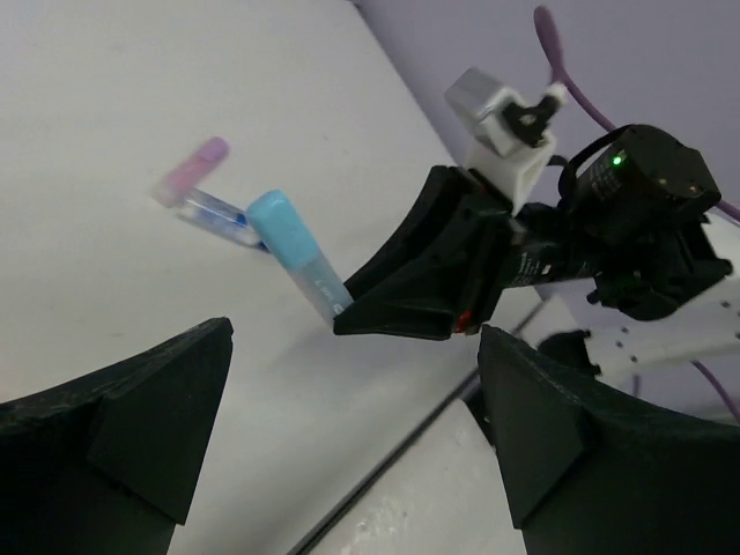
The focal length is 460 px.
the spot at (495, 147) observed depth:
25 cm.
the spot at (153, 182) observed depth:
47 cm.
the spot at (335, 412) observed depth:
48 cm.
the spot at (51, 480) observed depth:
7 cm.
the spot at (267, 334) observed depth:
47 cm.
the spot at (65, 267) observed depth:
38 cm.
